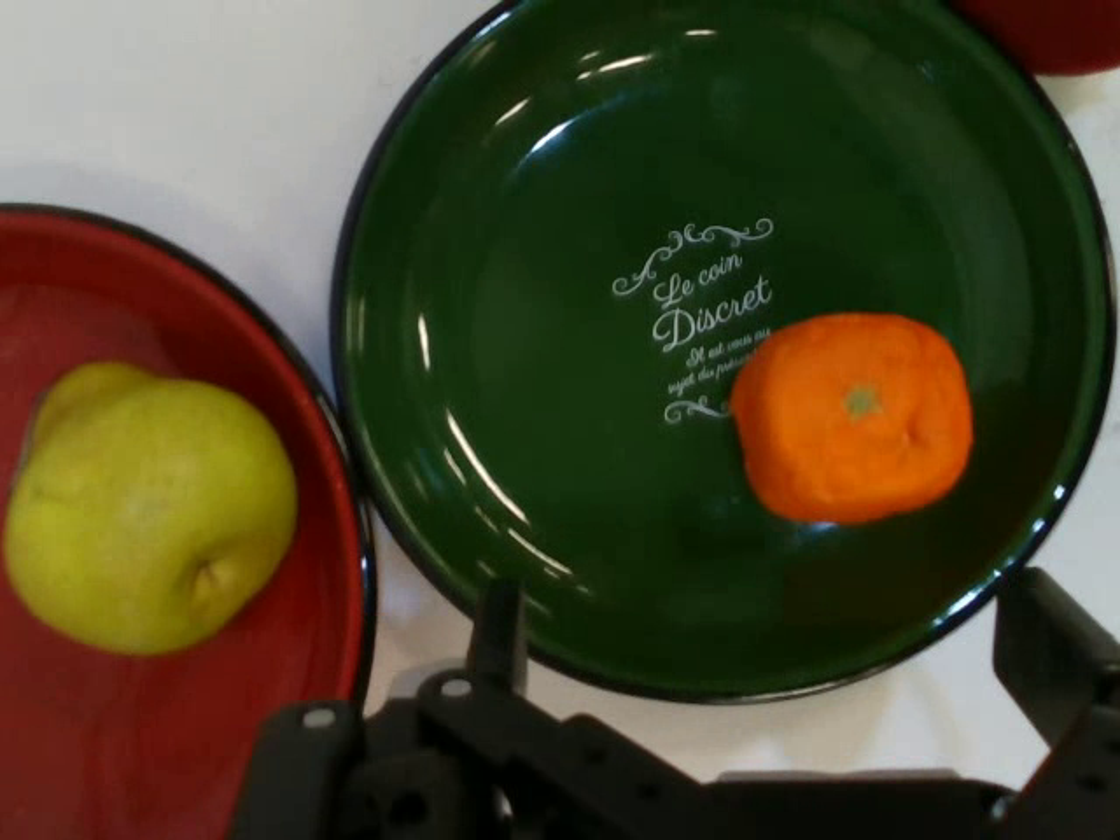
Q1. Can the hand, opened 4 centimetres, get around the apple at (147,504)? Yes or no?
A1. No

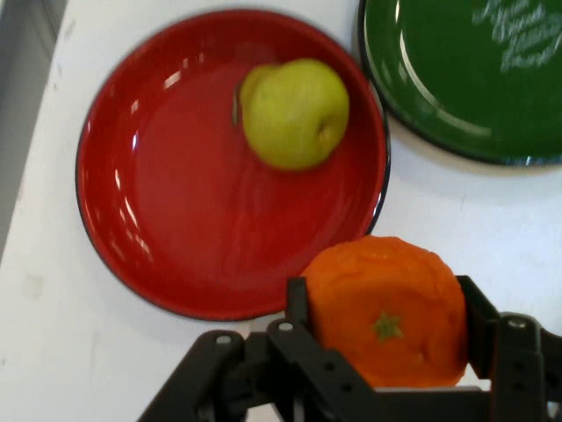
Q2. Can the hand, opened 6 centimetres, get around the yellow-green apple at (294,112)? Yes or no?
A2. No

